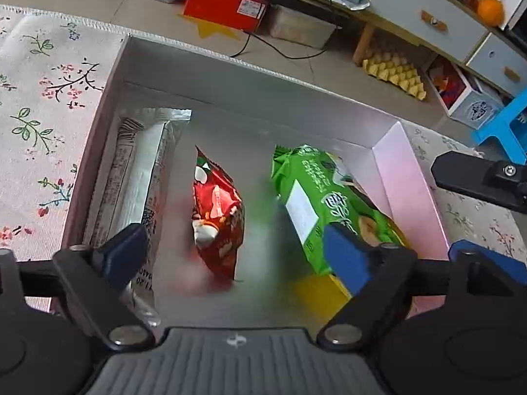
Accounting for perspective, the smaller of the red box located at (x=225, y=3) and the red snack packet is the red snack packet.
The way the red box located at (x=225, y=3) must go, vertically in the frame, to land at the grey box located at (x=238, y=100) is down.
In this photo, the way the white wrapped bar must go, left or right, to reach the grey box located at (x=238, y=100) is right.
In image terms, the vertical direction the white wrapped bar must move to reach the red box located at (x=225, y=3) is up.
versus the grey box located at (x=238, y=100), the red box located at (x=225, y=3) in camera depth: farther
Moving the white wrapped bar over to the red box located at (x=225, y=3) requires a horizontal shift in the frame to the right.
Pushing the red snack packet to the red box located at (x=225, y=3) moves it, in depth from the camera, farther
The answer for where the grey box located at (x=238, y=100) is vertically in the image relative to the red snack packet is up.
